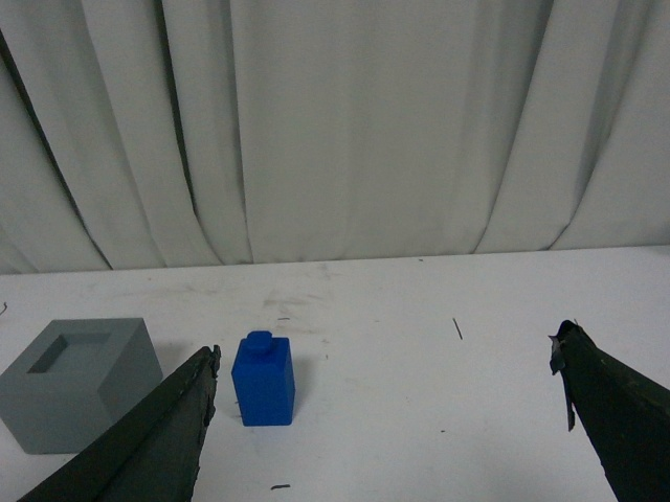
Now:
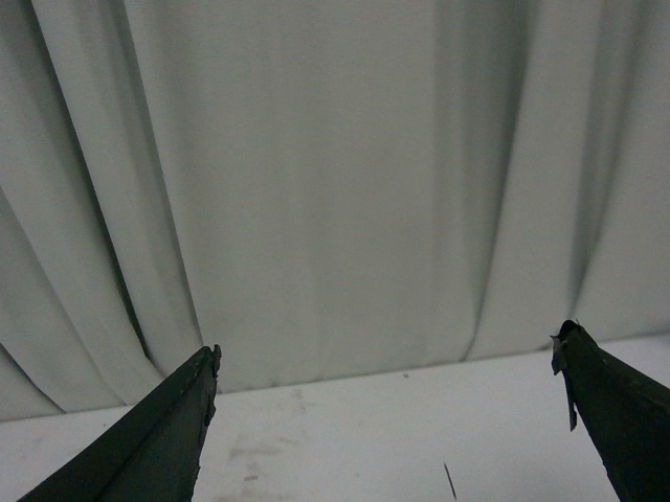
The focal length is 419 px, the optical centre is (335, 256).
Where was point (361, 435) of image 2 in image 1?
[380, 297]
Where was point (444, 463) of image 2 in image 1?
[453, 318]
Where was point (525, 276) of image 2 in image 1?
[538, 167]
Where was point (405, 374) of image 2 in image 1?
[420, 259]
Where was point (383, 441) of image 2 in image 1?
[399, 302]
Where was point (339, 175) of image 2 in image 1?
[389, 47]
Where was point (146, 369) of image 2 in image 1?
[192, 230]
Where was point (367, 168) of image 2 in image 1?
[414, 42]
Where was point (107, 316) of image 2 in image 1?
[166, 167]
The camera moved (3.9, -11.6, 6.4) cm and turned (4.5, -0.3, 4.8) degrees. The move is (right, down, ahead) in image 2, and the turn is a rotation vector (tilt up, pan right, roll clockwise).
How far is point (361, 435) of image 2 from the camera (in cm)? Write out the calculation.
In image 1: (380, 297)
Lens distortion: small
Without the rotation = (380, 297) rotated by (-4.5, 0.3, -4.8) degrees = (387, 326)
Parallax in y = 326 - 435 = -109 px
Pixels from centre = 326 - 256 = 70 px
Depth = (focal length * move down - pixels from centre * move ahead) / parallax = (419 * (-11.6) - 70 * 6.4) / (-109) = (-4860.4 - 448) / (-109) = -5308.4 / (-109) = 48.7 cm
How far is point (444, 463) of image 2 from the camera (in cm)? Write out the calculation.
In image 1: (453, 318)
Lens distortion: small
Without the rotation = (453, 318) rotated by (-4.5, 0.3, -4.8) degrees = (463, 342)
Parallax in y = 342 - 463 = -121 px
Pixels from centre = 342 - 256 = 86 px
Depth = (focal length * move down - pixels from centre * move ahead) / parallax = (419 * (-11.6) - 86 * 6.4) / (-121) = (-4860.4 - 550.4) / (-121) = -5410.8 / (-121) = 44.7 cm
